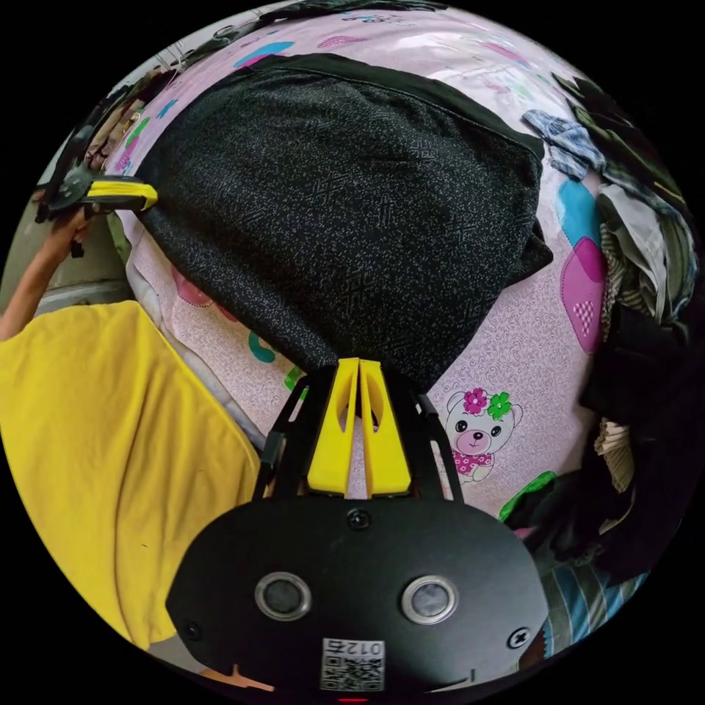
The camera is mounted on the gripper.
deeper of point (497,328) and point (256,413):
point (256,413)
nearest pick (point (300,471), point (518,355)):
point (300,471)
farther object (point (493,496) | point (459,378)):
point (493,496)
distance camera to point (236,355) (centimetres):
20.4
